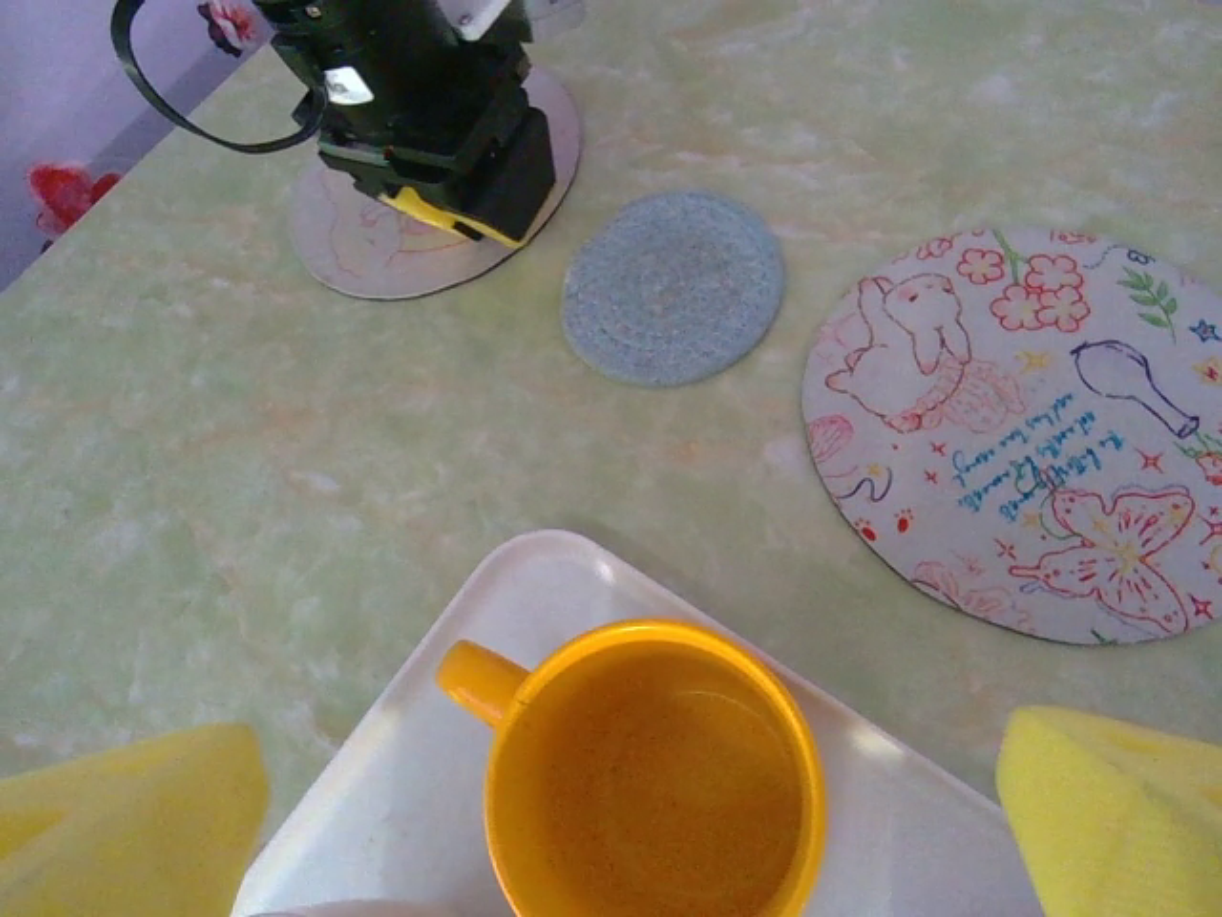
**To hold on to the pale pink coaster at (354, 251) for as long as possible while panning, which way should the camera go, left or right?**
left

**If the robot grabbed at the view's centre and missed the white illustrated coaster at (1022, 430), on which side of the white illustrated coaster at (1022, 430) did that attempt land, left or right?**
left

